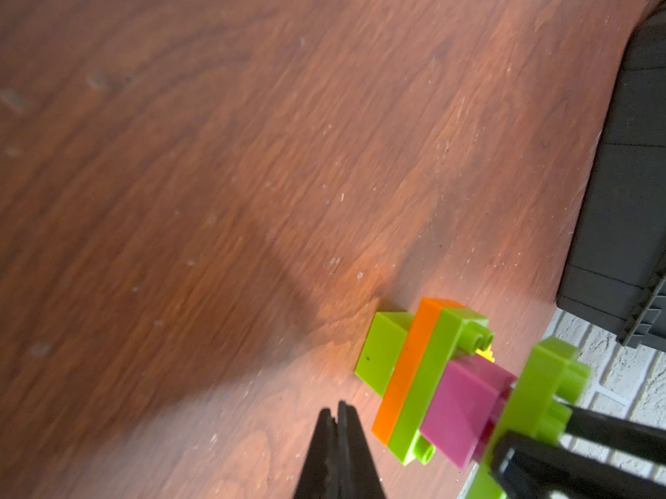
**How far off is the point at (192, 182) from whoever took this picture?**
That's 6.8 cm.

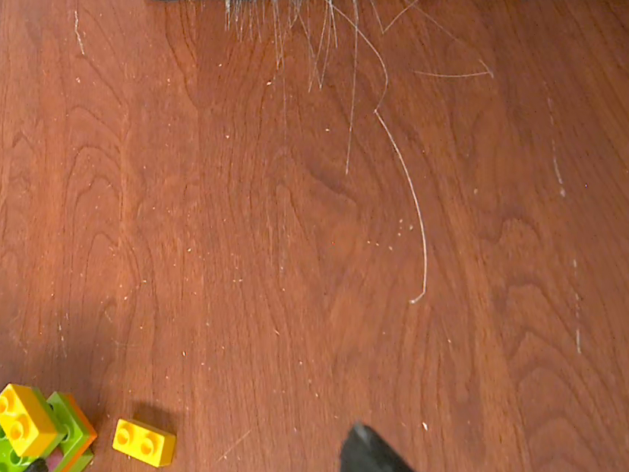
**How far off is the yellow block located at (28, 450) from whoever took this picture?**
That's 26.2 cm.

